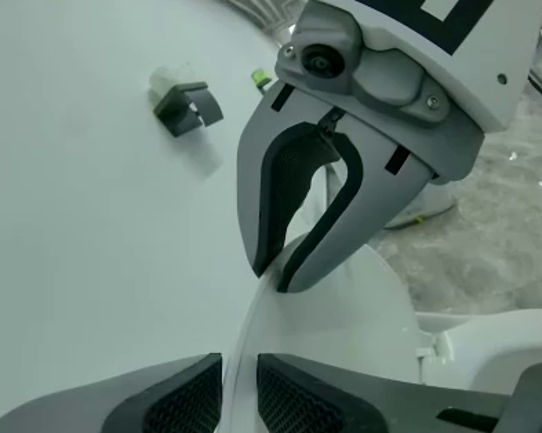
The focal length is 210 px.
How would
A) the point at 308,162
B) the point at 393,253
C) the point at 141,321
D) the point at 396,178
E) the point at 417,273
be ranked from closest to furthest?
the point at 396,178 → the point at 308,162 → the point at 141,321 → the point at 417,273 → the point at 393,253

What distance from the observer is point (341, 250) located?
109mm

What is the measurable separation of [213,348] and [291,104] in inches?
18.25

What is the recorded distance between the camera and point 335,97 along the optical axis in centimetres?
10.5

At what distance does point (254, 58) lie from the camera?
5.865 feet

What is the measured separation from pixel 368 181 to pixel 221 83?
1093mm

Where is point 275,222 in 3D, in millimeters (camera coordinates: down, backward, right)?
(4, -130, 3)

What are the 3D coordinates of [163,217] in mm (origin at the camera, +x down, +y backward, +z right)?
(-4, -416, -230)

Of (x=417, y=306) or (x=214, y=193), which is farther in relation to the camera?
(x=417, y=306)

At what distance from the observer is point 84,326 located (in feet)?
0.68

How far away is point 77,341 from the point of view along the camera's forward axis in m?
0.19

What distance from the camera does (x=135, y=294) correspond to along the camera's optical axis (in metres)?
0.30

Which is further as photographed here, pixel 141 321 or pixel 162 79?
pixel 162 79

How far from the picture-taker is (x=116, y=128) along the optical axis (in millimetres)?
386

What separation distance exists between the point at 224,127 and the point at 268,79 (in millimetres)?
946

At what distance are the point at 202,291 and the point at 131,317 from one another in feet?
0.56

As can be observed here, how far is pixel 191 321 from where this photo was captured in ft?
1.22

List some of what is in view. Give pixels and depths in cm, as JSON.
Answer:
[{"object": "small hook", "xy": [182, 104], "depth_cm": 50.5}]
